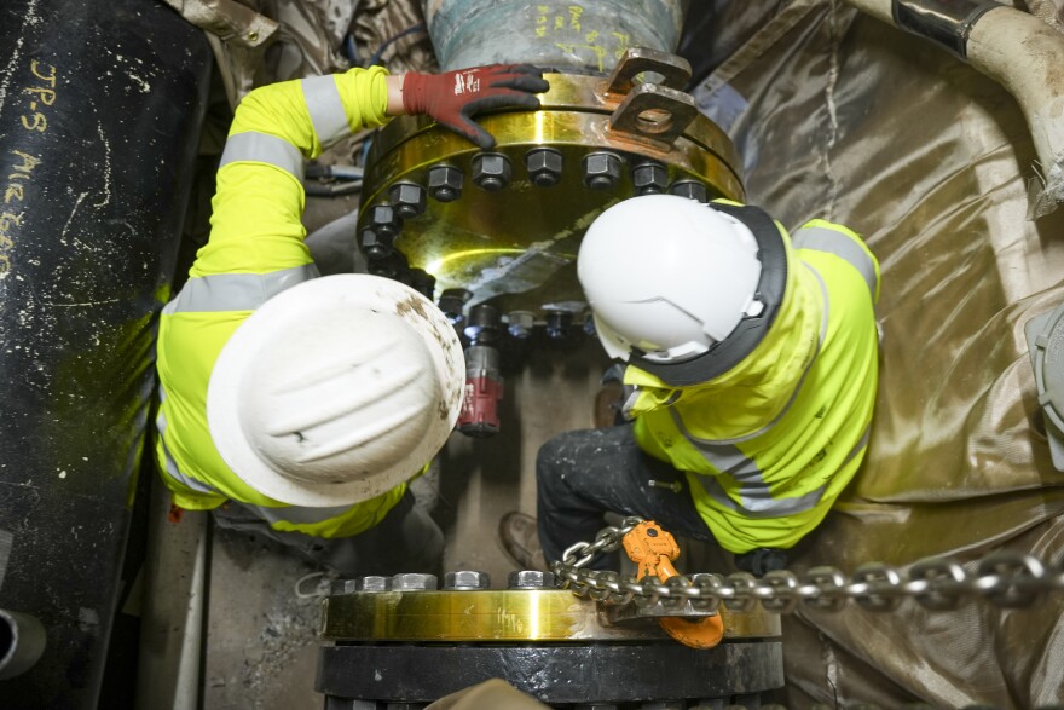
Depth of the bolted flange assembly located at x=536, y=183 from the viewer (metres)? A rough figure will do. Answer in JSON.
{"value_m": 1.7}
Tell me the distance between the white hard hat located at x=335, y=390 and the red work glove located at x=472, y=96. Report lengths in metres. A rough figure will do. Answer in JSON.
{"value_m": 0.5}
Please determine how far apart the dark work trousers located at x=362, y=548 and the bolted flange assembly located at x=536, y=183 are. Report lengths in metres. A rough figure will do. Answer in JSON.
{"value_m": 0.7}
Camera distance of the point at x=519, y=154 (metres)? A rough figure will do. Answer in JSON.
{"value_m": 1.7}
